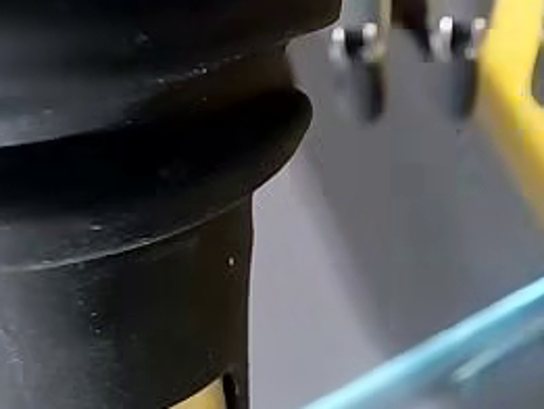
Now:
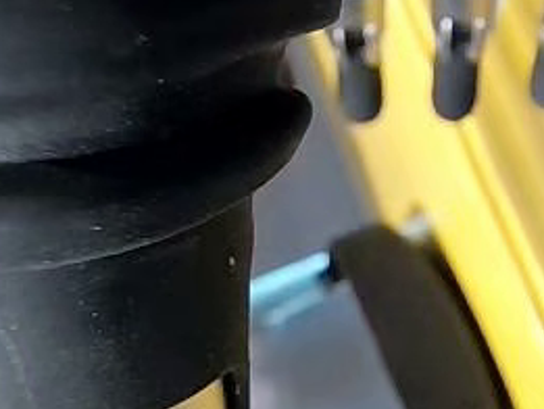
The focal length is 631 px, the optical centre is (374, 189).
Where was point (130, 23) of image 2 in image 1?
on the gripper
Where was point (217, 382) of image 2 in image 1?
on the gripper
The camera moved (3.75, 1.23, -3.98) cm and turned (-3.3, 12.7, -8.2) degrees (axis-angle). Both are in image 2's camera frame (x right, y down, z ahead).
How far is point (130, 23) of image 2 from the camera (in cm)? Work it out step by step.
In image 1: it moves with the camera, so can't triangulate
Depth by eye ≈ 5.0 cm
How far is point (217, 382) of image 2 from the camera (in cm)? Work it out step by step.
In image 1: it moves with the camera, so can't triangulate
Depth by eye ≈ 8.7 cm
